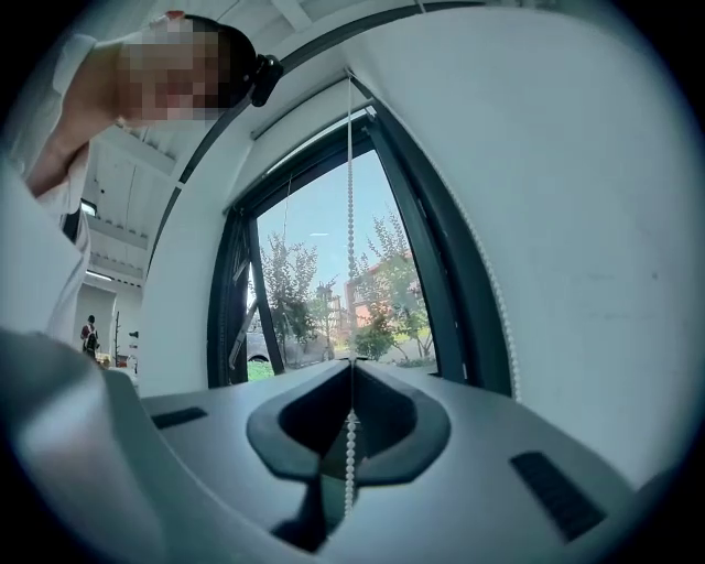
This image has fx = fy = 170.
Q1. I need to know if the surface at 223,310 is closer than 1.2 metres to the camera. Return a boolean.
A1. true

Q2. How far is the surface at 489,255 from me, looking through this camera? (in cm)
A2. 16.5 centimetres

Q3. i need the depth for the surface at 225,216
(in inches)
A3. 24.8 inches

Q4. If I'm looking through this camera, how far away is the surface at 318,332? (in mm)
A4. 570 millimetres

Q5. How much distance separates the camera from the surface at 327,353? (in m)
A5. 0.550 metres

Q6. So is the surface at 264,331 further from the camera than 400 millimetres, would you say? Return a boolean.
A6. true

